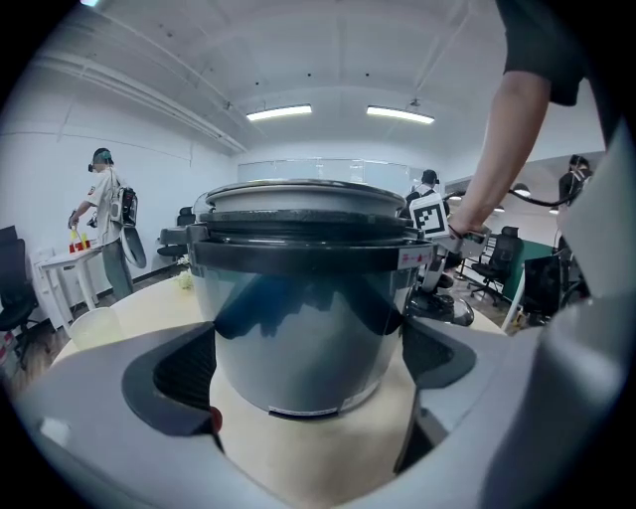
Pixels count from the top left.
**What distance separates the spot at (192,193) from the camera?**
approx. 258 cm

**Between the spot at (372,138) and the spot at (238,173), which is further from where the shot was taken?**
the spot at (238,173)

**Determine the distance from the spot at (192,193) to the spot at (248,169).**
approx. 173 cm

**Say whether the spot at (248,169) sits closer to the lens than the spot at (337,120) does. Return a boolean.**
false

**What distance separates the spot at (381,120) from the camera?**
approx. 293 cm

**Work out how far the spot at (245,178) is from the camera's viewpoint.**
approx. 377 cm

